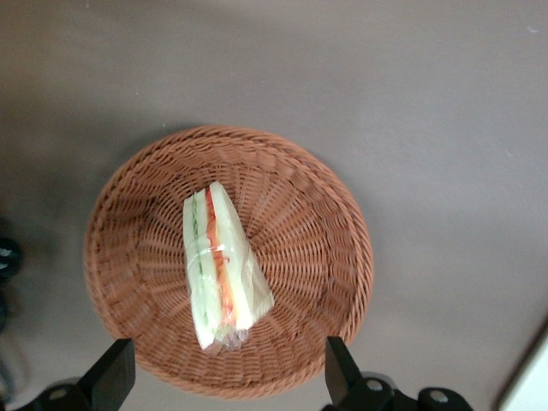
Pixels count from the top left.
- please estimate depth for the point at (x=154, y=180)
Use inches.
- I'd say 13.3 in.
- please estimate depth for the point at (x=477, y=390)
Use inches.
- I'd say 16.3 in.
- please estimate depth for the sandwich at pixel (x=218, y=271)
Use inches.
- I'd say 11.2 in.
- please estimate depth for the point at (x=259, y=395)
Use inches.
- I'd say 14.3 in.
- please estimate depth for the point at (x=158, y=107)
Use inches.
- I'd say 13.8 in.
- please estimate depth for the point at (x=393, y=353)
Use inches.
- I'd say 16.0 in.
